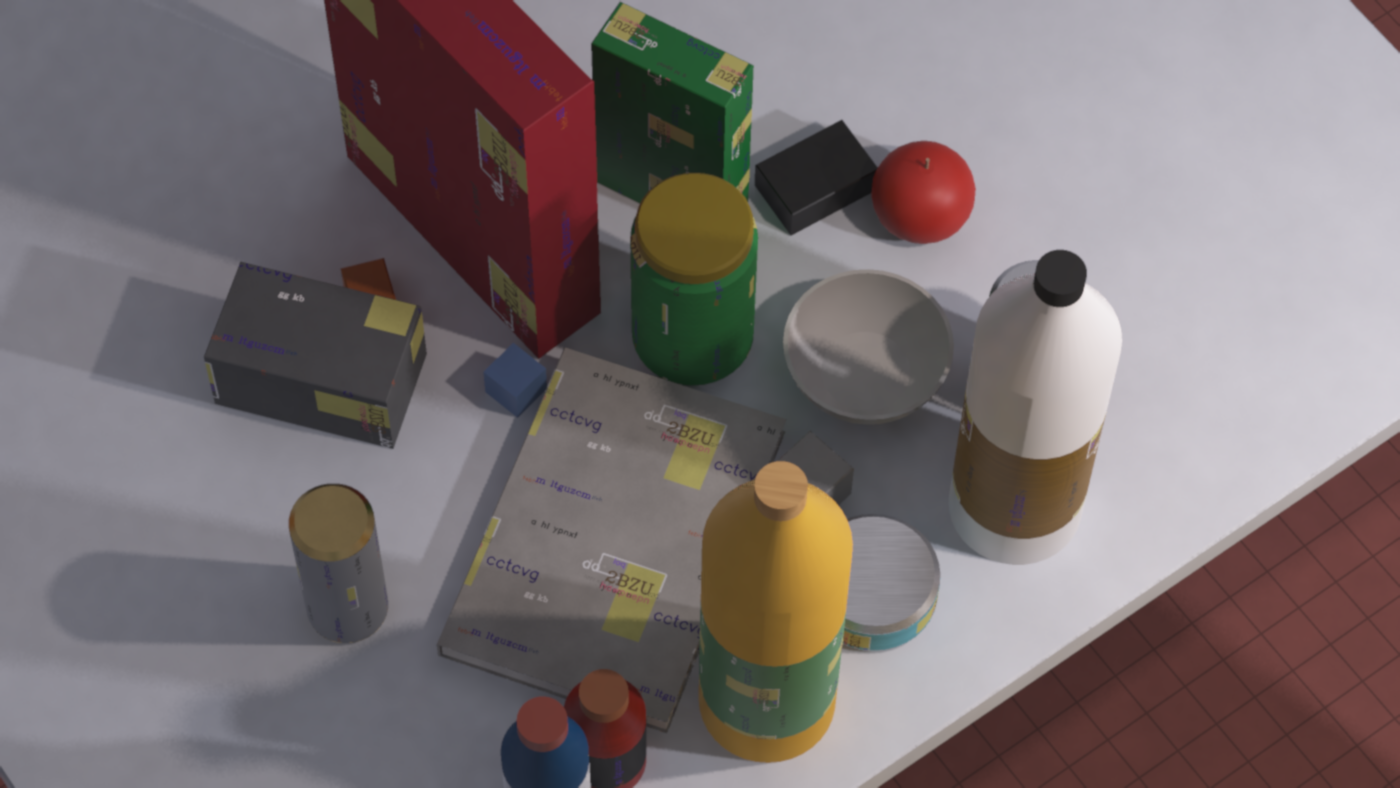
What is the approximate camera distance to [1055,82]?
8.275ft

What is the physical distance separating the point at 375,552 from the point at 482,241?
0.239 metres

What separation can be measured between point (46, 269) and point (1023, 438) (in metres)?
0.698

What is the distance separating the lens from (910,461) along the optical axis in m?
2.384

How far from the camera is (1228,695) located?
313.1 centimetres

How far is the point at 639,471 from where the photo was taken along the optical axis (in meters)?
2.358

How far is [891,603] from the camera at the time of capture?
2298mm

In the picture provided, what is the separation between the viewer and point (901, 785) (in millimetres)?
3090

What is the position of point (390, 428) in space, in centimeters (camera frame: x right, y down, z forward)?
(-20.3, 2.3, 235.8)

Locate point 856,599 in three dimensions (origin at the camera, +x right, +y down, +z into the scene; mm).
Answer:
(100, 131, 2299)

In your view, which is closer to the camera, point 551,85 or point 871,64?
point 551,85

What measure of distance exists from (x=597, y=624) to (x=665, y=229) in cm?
25.7

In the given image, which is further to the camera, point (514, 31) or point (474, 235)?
point (474, 235)

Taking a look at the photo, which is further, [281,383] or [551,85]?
[281,383]

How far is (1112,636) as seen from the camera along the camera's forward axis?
3156 millimetres

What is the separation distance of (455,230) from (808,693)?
417 millimetres

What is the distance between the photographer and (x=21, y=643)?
7.605 feet
